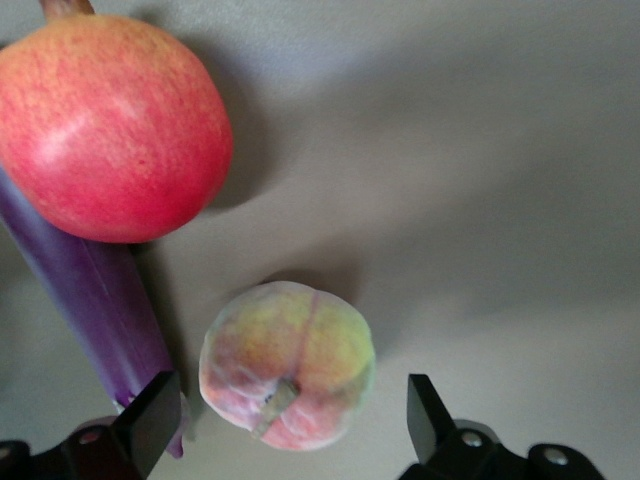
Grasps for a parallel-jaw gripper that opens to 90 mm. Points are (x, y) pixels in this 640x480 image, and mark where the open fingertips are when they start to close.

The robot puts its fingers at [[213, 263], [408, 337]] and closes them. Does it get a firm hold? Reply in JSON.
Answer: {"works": false, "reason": "slips"}

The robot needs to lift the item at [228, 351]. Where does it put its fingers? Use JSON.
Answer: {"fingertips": [[195, 333], [385, 376]]}

